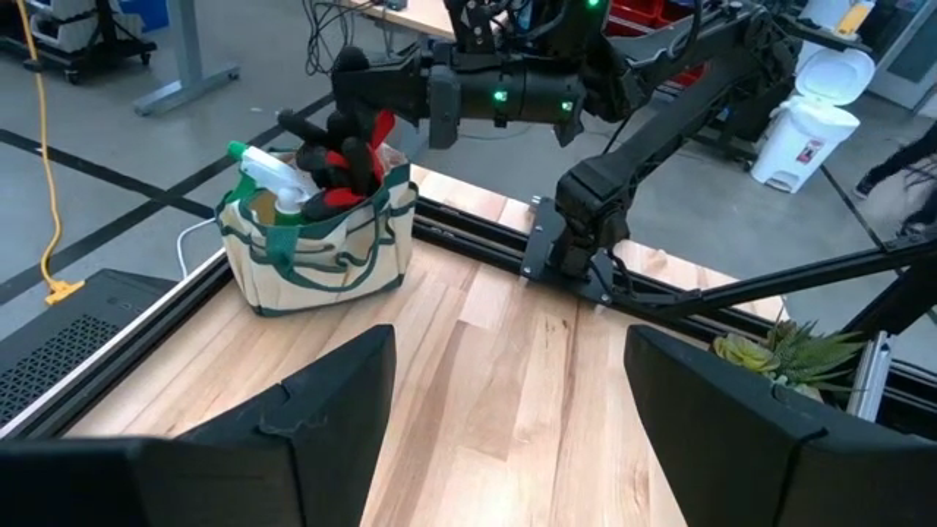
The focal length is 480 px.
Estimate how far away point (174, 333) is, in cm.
45.8
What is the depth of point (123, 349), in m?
0.415
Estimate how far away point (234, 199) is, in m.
0.428
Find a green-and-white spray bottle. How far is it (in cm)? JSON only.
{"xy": [274, 176], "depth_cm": 42.1}
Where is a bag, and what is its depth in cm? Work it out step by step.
Pixel: (327, 262)
Endpoints: (226, 251), (413, 213)
Span in the image = √((413 - 226)² + (251 - 213)²) = 191 px
Actual span ≈ 18.5 cm
Distance from the camera = focal length × actual span / span in the image = 480 × 18.5 / 191 = 46.5 cm
